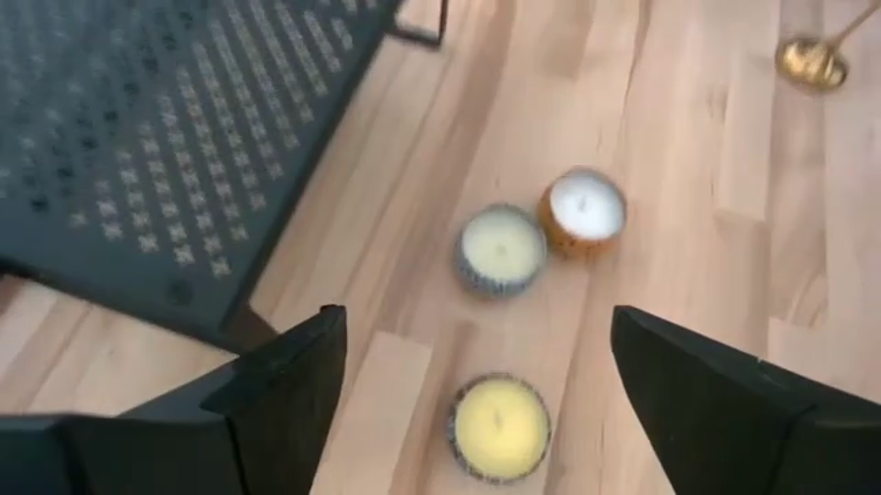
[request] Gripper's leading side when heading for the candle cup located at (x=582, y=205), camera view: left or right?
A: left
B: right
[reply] B
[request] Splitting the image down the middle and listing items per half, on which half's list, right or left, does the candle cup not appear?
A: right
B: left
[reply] B
